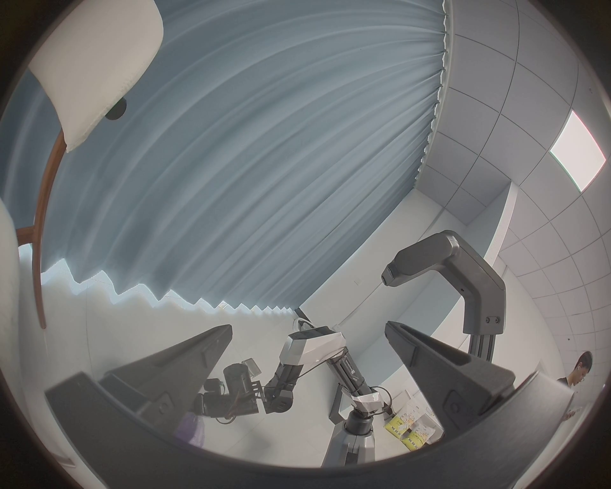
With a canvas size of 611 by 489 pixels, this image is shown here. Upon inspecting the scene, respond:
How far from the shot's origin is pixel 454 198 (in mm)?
1853

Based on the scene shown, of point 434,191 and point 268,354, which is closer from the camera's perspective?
point 268,354

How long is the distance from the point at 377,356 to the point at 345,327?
61.8cm

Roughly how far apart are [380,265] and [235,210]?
2.120 metres

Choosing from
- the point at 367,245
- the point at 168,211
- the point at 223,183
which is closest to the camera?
the point at 168,211

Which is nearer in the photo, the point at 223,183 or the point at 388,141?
the point at 223,183

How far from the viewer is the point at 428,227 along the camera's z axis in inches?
84.43

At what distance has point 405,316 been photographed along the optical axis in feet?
5.912

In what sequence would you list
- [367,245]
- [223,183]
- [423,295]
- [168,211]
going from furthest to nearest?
[367,245] > [423,295] > [223,183] > [168,211]

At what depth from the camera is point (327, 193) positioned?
1044 millimetres

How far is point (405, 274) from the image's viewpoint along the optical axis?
0.186 m

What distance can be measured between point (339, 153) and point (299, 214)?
0.433 m

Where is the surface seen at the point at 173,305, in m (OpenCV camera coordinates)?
(-0.736, 0.330, 0.732)

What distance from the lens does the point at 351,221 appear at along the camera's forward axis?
1.558 m

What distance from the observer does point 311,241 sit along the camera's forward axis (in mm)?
1315

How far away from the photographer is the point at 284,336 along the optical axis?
152.5 cm

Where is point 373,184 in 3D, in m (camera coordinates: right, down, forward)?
(0.610, -0.555, 1.370)

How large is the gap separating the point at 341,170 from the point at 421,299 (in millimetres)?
1871

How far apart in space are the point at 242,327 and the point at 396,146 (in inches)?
76.43

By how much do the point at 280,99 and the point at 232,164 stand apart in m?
0.300

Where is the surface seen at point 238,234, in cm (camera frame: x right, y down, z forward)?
(-34.8, -6.1, 81.4)

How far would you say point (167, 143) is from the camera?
33.7 centimetres

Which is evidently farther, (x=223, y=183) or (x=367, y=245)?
(x=367, y=245)
